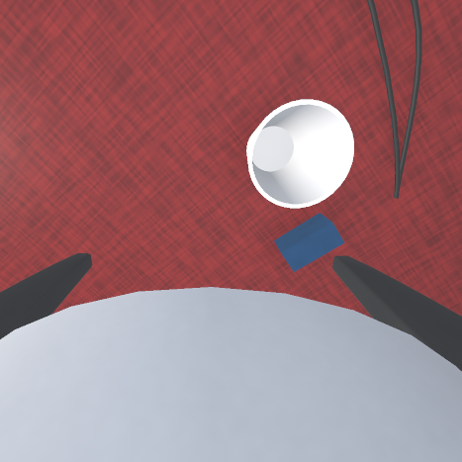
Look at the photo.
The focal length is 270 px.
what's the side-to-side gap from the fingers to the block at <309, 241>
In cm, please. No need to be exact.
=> right by 10
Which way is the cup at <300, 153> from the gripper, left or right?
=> right
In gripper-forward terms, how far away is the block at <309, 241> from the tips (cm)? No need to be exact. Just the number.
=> 15
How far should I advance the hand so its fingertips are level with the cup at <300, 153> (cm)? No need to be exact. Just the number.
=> 17
